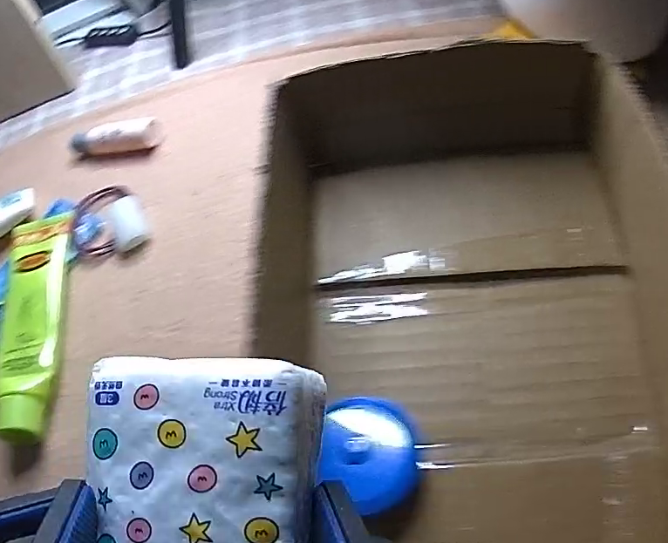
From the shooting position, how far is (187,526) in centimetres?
9.6

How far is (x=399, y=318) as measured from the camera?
0.242 metres

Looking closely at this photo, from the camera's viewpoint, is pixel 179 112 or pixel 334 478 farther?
pixel 179 112

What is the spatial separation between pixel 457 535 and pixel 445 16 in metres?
0.345

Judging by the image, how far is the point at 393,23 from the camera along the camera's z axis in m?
0.375

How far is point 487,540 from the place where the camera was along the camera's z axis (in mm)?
183

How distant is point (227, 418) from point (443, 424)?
133mm

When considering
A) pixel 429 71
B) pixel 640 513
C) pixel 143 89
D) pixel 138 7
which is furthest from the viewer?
pixel 138 7

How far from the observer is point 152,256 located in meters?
0.298

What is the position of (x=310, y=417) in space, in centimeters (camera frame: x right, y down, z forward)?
(-0.4, 3.0, 10.7)

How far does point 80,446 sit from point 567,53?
31.6cm

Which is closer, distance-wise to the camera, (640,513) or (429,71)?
(640,513)

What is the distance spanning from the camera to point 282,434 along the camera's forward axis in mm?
102

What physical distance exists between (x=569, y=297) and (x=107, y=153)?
12.39 inches

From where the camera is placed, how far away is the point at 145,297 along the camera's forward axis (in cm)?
28.4

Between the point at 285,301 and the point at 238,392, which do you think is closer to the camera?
the point at 238,392

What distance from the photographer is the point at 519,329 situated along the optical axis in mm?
228

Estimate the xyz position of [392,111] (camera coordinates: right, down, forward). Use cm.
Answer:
(3.3, -8.2, 27.0)

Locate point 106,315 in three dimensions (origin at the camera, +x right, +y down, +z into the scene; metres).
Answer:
(-0.127, 0.024, 0.283)

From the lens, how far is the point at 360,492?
185mm

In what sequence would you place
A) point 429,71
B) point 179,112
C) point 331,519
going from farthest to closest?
1. point 179,112
2. point 429,71
3. point 331,519

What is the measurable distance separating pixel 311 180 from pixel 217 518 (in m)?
0.215

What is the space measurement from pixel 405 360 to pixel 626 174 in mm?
141
